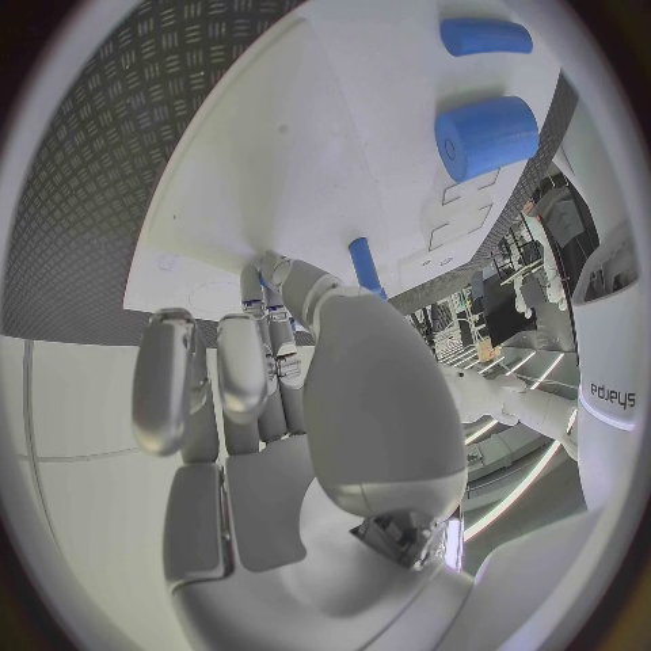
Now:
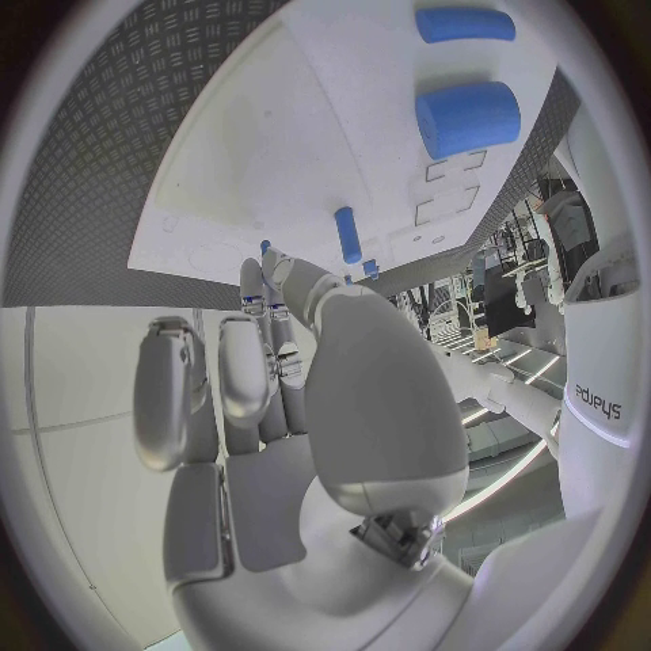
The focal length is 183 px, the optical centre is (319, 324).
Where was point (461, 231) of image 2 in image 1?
[469, 250]
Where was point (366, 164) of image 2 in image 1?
[384, 190]
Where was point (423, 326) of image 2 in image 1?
[429, 346]
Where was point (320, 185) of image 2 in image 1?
[335, 214]
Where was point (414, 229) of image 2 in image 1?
[425, 254]
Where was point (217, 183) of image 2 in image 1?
[221, 214]
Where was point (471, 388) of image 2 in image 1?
[485, 405]
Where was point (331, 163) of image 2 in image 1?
[348, 190]
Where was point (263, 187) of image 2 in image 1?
[273, 219]
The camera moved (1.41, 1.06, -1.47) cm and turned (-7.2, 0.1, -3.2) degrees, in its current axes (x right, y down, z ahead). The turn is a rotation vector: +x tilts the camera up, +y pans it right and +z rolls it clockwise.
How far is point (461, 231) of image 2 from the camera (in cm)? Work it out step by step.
Same point in image 1: (469, 250)
Lens distortion: too large to triangulate
Depth by eye ≈ 23.8 cm
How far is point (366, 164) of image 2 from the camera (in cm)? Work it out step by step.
Same point in image 1: (384, 190)
Lens distortion: too large to triangulate
Depth by eye ≈ 11.5 cm
